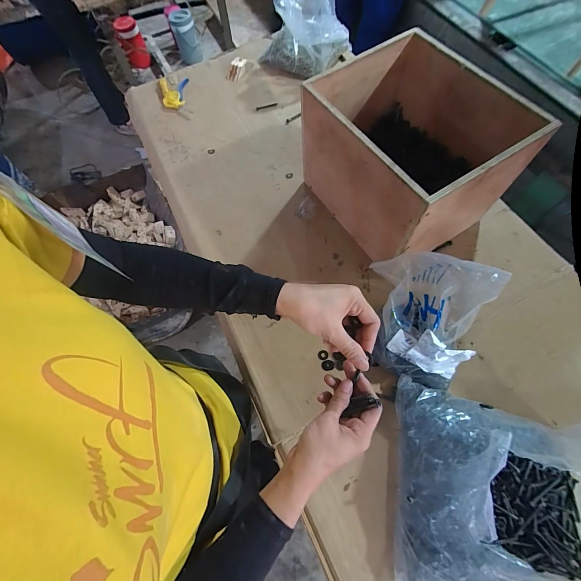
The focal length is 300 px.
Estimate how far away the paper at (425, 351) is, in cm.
49.1
